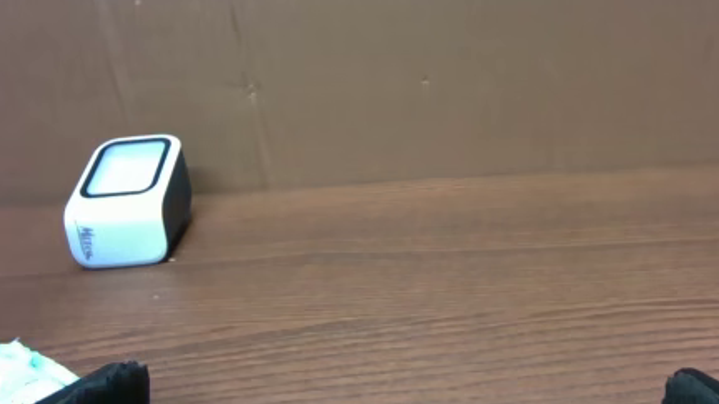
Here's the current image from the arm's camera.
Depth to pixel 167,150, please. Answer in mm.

554 mm.

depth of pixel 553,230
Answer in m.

0.497 m.

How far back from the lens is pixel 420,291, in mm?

432 mm.

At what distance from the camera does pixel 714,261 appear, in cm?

42.0 cm.

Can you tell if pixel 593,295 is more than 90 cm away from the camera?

Nope.

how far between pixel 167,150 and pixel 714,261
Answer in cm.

51.1 cm.

